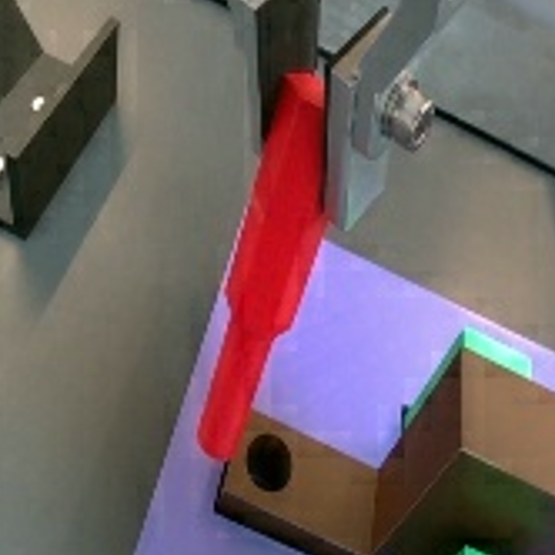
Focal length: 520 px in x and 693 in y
**How far from the camera would you say pixel 88,409 is? Roughly is fine.**
11 inches.

**Between pixel 312,305 and pixel 125,108, what's closest to the camera?**
Pixel 312,305.

**Which one is more distant from the lens: pixel 369,269 or pixel 101,142?**
Pixel 101,142.

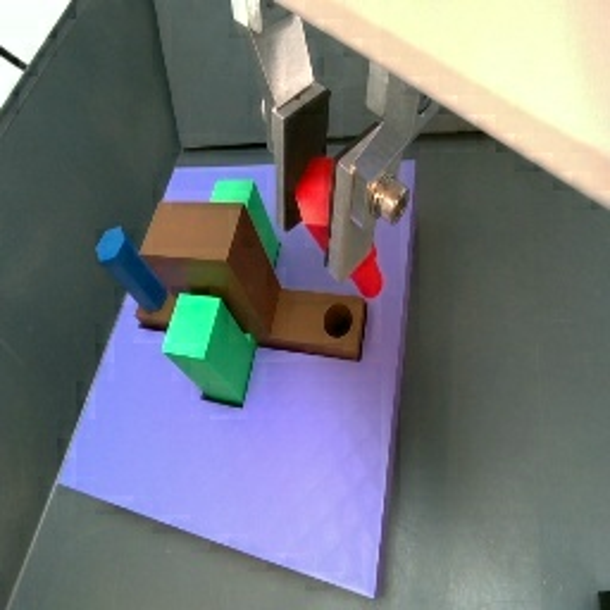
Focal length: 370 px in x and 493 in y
**How far from the camera would you say pixel 53,360 is? Roughly is fine.**
13 inches.

**Between pixel 218,196 and pixel 53,296, what's closest to the camera?**
Pixel 218,196.

**Which one is more distant from the lens: pixel 368,310 or pixel 301,103?**
Pixel 368,310.

